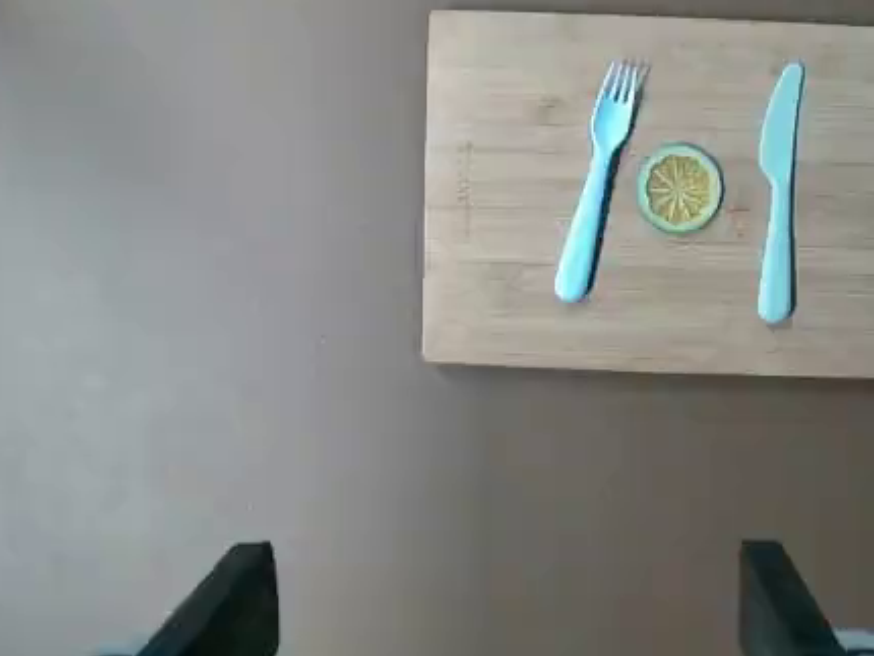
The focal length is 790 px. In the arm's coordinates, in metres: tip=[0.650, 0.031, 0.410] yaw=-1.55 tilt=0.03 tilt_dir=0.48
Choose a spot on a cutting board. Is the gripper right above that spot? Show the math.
Cutting board: at (517, 78)
Spot straight below the gripper: (555, 302)
Gap right in the picture: about -0.026 m
Gap up in the picture: about 0.155 m
Picture right, in the arm's axes = (cos(yaw), sin(yaw)) = (cos(-1.55), sin(-1.55)) = (0.021, -1.000)
Picture up, in the arm's axes = (-sin(yaw), cos(yaw)) = (1.000, 0.021)
Move = gap right * picture right + gap up * picture up = -0.026 * (0.021, -1.000) + 0.155 * (1.000, 0.021) = (0.154, 0.029) m
Goal = tip + move = (0.650, 0.031) + (0.154, 0.029) = (0.804, 0.060) m
Distance to move = sqrt(0.154^2 + 0.029^2) = 0.157 m
Lined up (within 0.02 m)? 0.157 >= 0.02, so no
